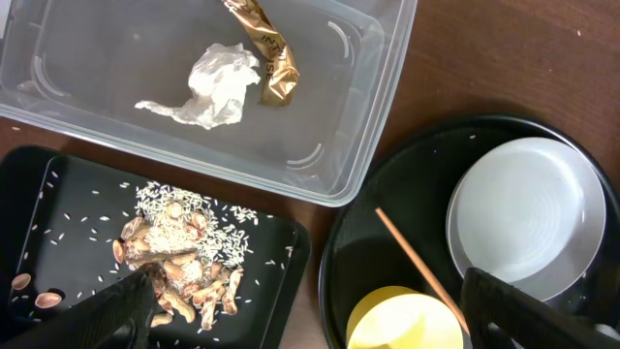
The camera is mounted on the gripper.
**Say the move that gets the fingers lined up with the brown-gold wrapper.**
Left: 26mm and up: 34mm

**Fingertips to the small black tray at pixel column 65, row 266, what's the distance?**
325mm

**how far forward along the gripper's pointing direction is the brown-gold wrapper relative to the finger tips**
227mm

